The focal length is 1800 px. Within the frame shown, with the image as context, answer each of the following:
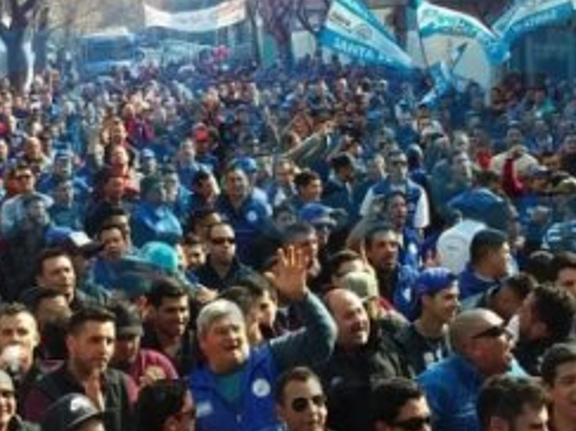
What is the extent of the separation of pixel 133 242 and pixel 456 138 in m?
5.99

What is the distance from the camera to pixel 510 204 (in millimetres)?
12932

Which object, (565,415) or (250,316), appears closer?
(565,415)

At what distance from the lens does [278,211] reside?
13.0m

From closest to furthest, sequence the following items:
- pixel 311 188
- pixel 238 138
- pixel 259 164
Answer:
pixel 311 188 → pixel 259 164 → pixel 238 138

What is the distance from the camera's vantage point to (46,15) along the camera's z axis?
62969 millimetres

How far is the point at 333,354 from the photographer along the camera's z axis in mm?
7969

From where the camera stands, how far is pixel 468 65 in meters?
44.9

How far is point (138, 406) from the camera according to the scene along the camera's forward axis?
648 centimetres

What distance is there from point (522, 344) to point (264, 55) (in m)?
66.9

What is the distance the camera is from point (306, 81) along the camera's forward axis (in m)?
42.3

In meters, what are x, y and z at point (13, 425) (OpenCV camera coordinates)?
(-1.03, 0.78, 6.74)

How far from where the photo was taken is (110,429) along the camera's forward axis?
7123 mm

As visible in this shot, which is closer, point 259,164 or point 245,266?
point 245,266

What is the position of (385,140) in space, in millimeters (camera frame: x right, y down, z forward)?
(947, -728, 17564)

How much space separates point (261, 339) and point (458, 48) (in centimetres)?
2232

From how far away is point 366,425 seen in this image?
716cm

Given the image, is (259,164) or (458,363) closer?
(458,363)

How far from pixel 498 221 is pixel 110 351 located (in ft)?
16.6

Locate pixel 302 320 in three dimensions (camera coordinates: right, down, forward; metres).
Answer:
(0.06, 0.47, 8.03)

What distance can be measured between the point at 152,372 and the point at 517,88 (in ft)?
77.4

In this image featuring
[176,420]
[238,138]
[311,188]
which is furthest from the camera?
[238,138]

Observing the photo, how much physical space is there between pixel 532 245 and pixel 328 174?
184 inches
